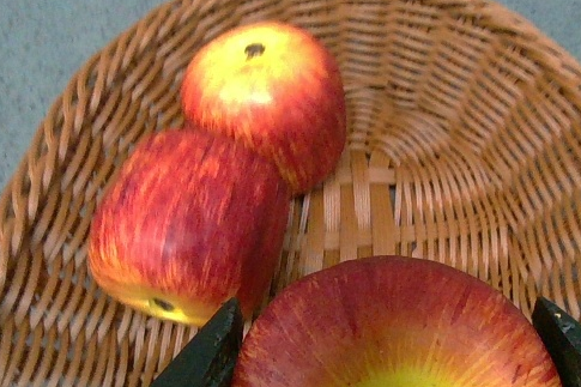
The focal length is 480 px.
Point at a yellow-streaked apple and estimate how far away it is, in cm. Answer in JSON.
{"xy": [189, 223], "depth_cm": 14.7}
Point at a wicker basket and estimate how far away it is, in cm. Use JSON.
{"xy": [494, 163], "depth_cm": 23.9}
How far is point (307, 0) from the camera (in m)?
0.230
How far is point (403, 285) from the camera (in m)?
0.082
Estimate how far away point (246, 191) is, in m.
0.159
